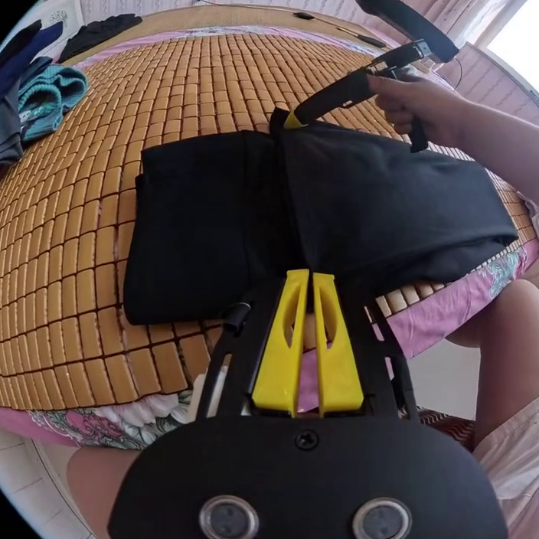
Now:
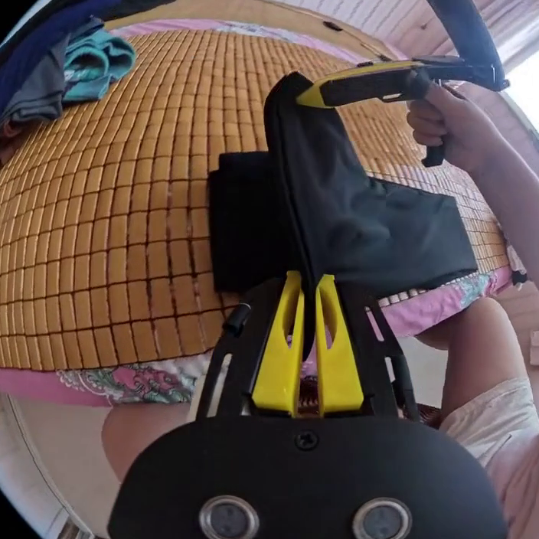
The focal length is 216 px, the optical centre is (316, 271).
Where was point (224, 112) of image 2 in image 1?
[168, 111]
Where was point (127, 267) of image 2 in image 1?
[63, 301]
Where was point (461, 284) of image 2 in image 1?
[488, 269]
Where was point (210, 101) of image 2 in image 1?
[154, 104]
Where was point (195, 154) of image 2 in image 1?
[130, 161]
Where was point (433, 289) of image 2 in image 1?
[455, 280]
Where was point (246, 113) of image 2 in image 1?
[194, 107]
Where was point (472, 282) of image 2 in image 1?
[501, 264]
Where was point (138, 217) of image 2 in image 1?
[72, 243]
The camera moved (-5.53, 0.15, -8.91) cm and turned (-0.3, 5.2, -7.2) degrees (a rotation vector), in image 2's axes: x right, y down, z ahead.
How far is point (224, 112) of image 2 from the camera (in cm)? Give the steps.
Match in image 1: (168, 111)
Lens distortion: too large to triangulate
Depth ≈ 30.0 cm
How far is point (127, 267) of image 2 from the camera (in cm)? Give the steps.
Match in image 1: (63, 301)
Lens distortion: too large to triangulate
Depth ≈ 18.6 cm
